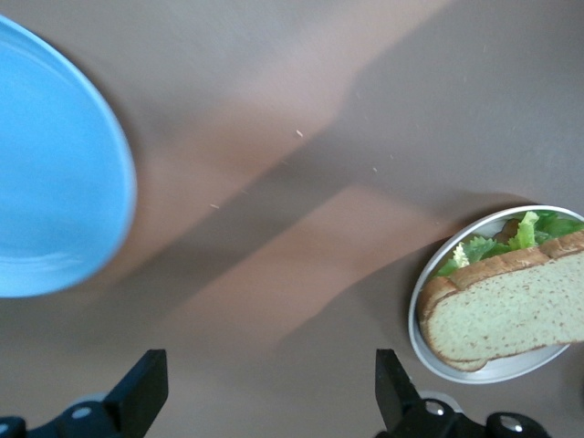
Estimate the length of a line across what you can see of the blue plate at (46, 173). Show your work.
Actual size ≈ 16.3 cm
Opposite edges: (68, 60), (68, 287)
Size in pixels = 287 - 60 = 227 px
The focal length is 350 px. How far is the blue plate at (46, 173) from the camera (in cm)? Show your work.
Distance = focal length · actual size / size in pixels = 350 · 16.3 / 227 = 25.1 cm
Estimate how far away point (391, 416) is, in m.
0.124
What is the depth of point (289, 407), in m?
0.388
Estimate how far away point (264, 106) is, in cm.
26.4
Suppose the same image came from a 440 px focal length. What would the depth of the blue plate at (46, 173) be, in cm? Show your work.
Distance = focal length · actual size / size in pixels = 440 · 16.3 / 227 = 31.6 cm
